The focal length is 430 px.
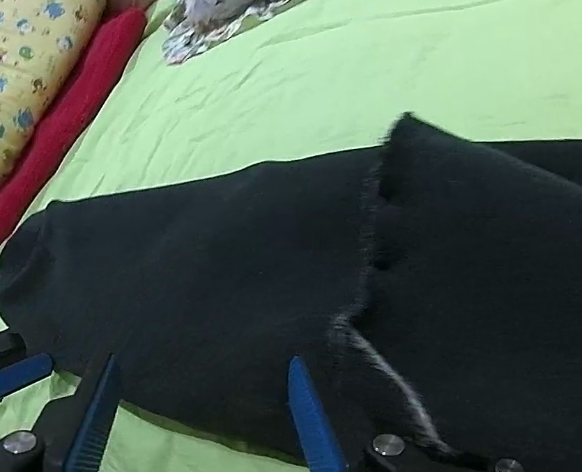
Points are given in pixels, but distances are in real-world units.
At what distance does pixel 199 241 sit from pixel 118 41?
0.523 m

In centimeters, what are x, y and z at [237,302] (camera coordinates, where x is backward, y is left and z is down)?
(-21.5, 2.7, 3.4)

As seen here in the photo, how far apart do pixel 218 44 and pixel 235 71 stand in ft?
0.300

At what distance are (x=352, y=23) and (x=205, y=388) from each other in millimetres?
309

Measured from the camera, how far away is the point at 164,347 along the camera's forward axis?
0.223 m

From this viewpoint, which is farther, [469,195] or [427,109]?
[427,109]

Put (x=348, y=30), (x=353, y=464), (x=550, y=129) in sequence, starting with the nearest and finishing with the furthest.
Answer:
(x=353, y=464)
(x=550, y=129)
(x=348, y=30)

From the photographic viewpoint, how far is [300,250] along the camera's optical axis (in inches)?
8.27

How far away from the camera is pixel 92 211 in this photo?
1.064 feet

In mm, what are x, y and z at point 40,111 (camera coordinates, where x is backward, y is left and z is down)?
(-569, 383, -203)

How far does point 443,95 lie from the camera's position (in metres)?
0.239

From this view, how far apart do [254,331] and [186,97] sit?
318 mm

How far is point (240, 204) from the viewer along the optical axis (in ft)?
0.806

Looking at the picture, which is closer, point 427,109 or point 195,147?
point 427,109

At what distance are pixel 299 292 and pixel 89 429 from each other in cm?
12.9

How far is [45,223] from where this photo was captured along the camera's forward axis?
343 millimetres

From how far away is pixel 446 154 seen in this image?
13.1 centimetres

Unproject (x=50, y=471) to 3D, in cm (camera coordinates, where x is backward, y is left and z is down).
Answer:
(-6.2, 4.3, 4.5)

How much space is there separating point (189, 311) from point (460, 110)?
0.190 metres

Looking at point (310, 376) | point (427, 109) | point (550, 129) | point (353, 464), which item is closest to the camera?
point (353, 464)

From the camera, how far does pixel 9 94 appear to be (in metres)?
0.521

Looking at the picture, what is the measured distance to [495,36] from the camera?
0.781 feet

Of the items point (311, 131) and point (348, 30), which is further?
point (348, 30)
